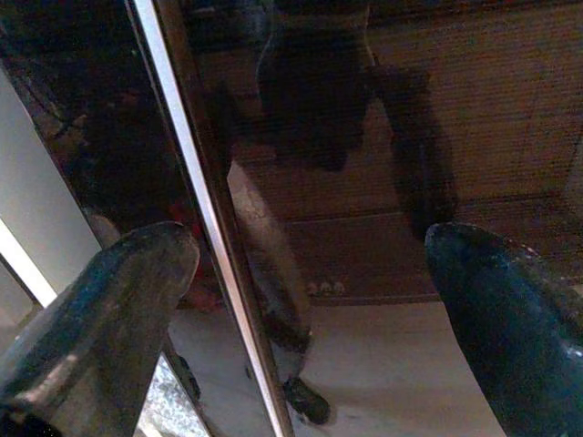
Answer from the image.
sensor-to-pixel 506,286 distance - 3 inches.
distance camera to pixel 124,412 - 3 inches.
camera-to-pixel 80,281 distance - 3 inches.
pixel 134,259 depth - 3 inches.
